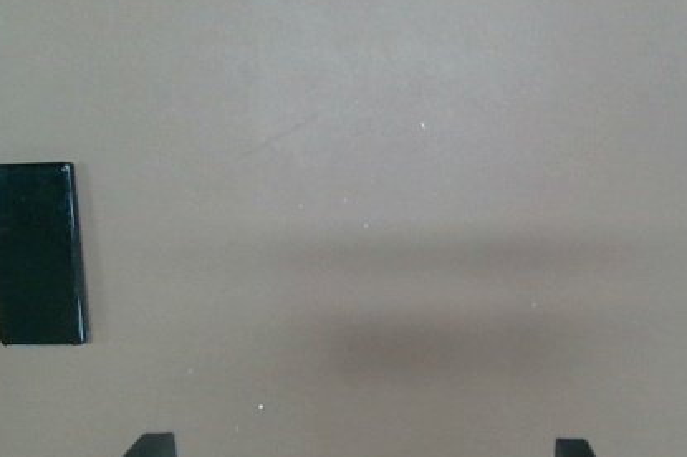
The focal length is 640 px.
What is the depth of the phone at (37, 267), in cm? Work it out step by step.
Physical size ≈ 15.7 cm
Endpoints: (28, 164), (45, 345)
Apparent size = sqrt((45 - 28)^2 + (345 - 164)^2) = 182 px
Depth = focal length * physical size / apparent size = 640 * 15.7 / 182 = 55.2 cm
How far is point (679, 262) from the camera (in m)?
0.551
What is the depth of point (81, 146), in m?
0.536
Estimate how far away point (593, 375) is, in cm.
56.2
